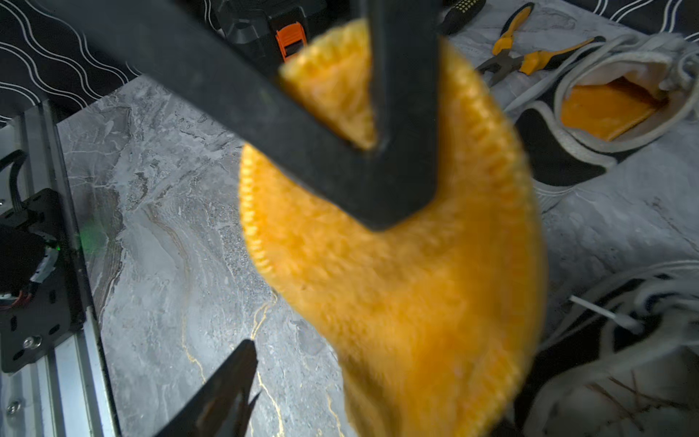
The gripper should line up with the shoe at <620, 93>; which way should it move sideways?
right
Lateral avoidance of the insole at <603, 110>: which direction should the gripper move?
left
Advancing 0.1 m: do the gripper fingertips stop short of the insole at <603, 110>?
yes
